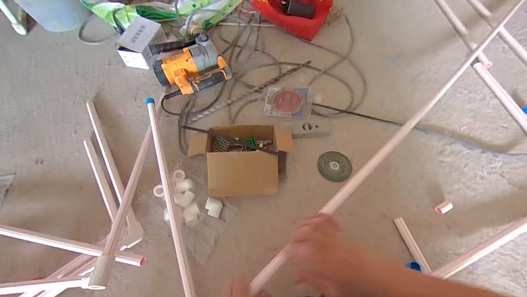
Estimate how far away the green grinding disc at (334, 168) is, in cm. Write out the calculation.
Edge pixels: (317, 167), (352, 167)
True size ≈ 10.1 cm
Size in pixels = 352 − 317 = 35 px
Focal length ≈ 230 px
Distance from the camera = focal length × true size / size in pixels = 230 × 10.1 / 35 = 66.4 cm
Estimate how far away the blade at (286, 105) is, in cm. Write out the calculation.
Edge pixels: (263, 103), (310, 103)
True size ≈ 15.7 cm
Size in pixels = 310 − 263 = 47 px
Distance from the camera = focal length × true size / size in pixels = 230 × 15.7 / 47 = 76.8 cm
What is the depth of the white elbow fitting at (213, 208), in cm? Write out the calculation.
Edge pixels: (216, 198), (211, 216)
True size ≈ 4.7 cm
Size in pixels = √((216 − 211)² + (216 − 198)²) = 19 px
Distance from the camera = focal length × true size / size in pixels = 230 × 4.7 / 19 = 56.9 cm
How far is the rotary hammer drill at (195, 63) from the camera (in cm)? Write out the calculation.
Edge pixels: (155, 75), (221, 55)
True size ≈ 24.8 cm
Size in pixels = √((221 − 155)² + (75 − 55)²) = 69 px
Distance from the camera = focal length × true size / size in pixels = 230 × 24.8 / 69 = 82.7 cm
